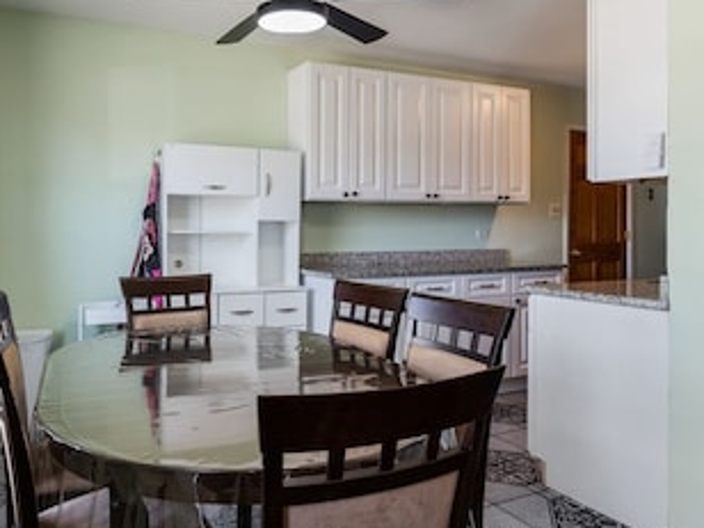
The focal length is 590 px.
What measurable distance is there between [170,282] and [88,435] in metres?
1.44

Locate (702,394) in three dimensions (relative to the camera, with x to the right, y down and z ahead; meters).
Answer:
(1.28, 0.48, 2.45)

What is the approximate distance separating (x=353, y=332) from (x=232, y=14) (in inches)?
85.5

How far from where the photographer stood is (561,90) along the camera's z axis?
18.6ft

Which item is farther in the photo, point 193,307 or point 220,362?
point 193,307

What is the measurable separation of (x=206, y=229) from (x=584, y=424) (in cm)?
243

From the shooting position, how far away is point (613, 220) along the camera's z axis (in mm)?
6035

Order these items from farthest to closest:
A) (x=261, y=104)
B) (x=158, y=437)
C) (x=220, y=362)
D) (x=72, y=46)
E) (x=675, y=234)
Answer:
(x=261, y=104) → (x=72, y=46) → (x=675, y=234) → (x=220, y=362) → (x=158, y=437)

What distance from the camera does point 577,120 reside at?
18.9 feet

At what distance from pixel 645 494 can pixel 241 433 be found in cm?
200

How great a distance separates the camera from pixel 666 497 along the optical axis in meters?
2.57

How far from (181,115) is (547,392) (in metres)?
2.75

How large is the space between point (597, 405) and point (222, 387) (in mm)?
1828

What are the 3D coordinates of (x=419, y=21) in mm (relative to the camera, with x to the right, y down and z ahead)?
(395, -1534, 3796)

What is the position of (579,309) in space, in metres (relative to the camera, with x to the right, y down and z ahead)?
(0.99, 0.20, 2.86)

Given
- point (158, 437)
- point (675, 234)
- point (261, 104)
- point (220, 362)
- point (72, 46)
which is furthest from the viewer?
point (261, 104)

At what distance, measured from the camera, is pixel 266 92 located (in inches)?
164

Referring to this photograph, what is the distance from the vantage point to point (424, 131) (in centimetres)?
451

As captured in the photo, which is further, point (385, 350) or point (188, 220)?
point (188, 220)

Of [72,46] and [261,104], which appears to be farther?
[261,104]

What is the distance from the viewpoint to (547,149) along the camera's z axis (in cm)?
561

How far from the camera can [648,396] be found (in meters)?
2.62

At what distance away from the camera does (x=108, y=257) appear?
11.9 feet
